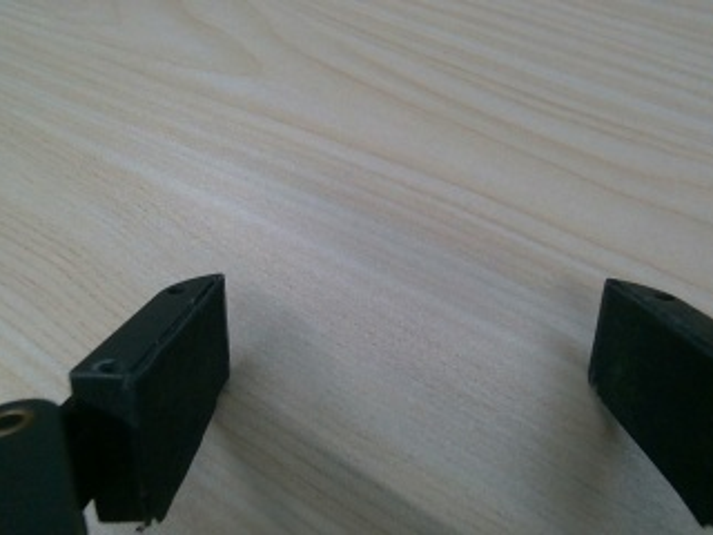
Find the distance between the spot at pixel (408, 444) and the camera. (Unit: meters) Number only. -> 0.097
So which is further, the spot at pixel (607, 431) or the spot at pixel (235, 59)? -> spot at pixel (235, 59)
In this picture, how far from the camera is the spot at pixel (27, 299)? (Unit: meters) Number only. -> 0.113
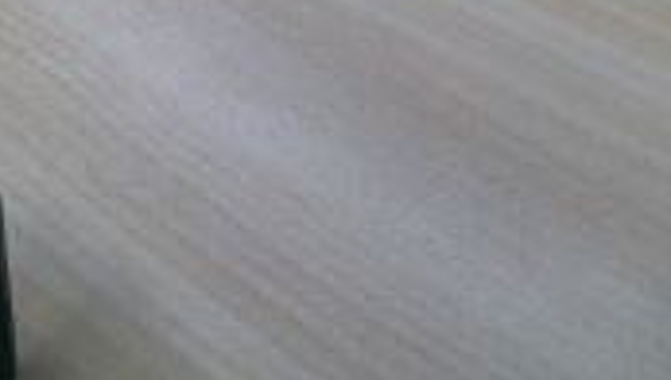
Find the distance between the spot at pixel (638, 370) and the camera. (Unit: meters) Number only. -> 0.101
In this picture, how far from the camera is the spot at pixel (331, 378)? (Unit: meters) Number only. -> 0.100
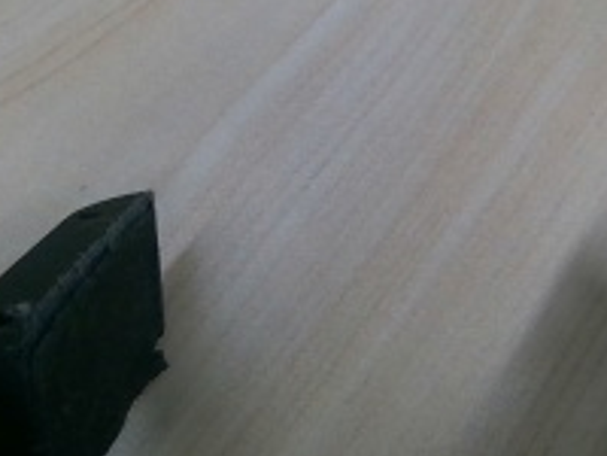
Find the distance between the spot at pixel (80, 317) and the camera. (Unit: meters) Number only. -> 0.072
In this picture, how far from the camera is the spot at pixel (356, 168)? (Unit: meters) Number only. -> 0.113
